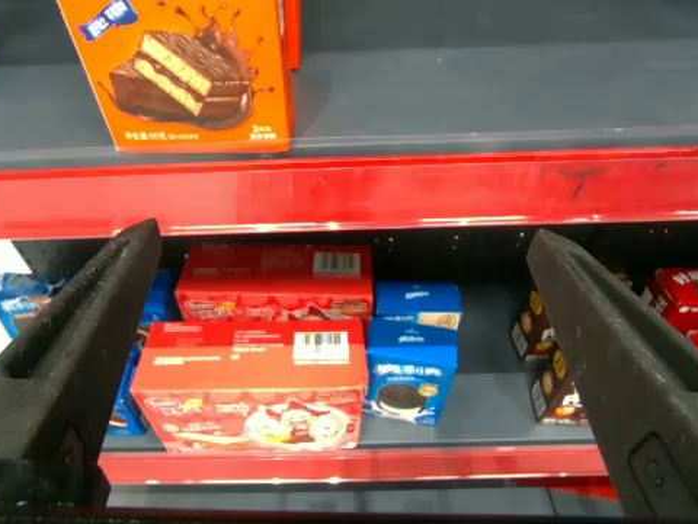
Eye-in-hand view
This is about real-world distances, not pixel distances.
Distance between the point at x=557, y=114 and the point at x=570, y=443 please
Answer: 44.5cm
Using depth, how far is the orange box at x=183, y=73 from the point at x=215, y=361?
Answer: 31.1cm
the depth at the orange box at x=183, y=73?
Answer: 22.9cm
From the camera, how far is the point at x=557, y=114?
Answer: 30.2cm
